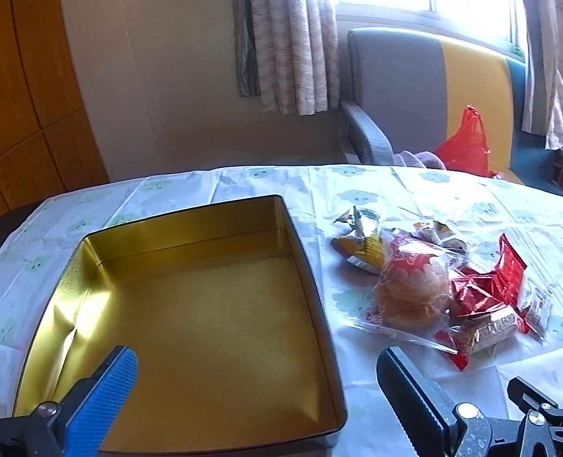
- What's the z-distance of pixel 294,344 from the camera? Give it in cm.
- 24.4 cm
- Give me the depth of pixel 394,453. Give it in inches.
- 6.0 in
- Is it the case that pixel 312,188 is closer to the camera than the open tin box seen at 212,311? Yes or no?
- no
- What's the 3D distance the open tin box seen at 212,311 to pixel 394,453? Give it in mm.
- 219 mm
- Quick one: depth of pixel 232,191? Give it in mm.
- 482 mm
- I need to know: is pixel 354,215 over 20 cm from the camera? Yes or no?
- yes
